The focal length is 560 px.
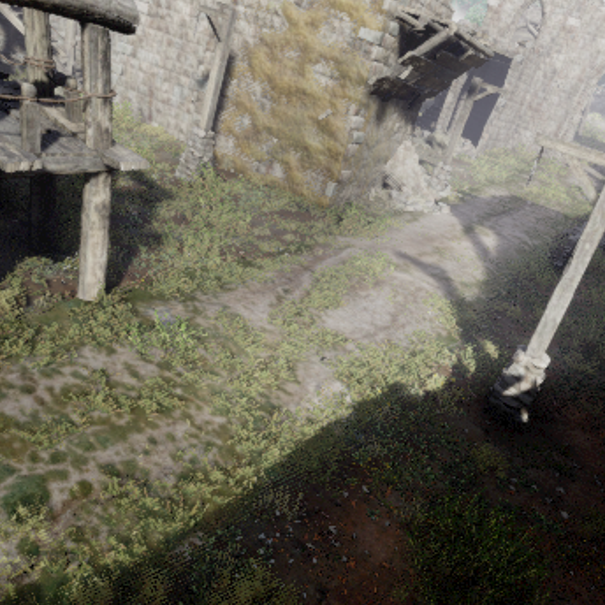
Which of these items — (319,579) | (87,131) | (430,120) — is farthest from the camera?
(430,120)

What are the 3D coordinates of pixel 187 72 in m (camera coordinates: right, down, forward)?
(-4.27, -8.65, 20.89)

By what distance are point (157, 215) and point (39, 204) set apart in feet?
13.9

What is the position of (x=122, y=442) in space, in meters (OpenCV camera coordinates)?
(-2.16, 1.67, 7.08)

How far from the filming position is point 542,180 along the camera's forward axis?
98.4 feet

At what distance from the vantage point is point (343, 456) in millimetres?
8025

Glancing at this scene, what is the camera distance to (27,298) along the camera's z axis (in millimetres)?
9910

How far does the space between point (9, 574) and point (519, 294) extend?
1358cm

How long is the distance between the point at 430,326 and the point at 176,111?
14.4 m

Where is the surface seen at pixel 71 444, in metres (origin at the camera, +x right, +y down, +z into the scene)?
(-2.69, 1.63, 6.87)

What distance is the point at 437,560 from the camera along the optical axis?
6.46 meters

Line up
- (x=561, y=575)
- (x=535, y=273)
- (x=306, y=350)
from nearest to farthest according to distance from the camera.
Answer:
1. (x=561, y=575)
2. (x=306, y=350)
3. (x=535, y=273)

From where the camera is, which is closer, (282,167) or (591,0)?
(282,167)

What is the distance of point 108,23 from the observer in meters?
8.39

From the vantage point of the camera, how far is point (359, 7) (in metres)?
15.8

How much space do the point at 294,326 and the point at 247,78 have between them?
36.6 ft

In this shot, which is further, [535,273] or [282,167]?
[282,167]

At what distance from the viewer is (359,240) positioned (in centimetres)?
1599

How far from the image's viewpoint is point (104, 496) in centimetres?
629

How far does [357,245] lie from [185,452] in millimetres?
9589

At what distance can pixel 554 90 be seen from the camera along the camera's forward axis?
1366 inches

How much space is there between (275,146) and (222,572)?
14732mm

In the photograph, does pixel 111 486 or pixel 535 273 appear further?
pixel 535 273
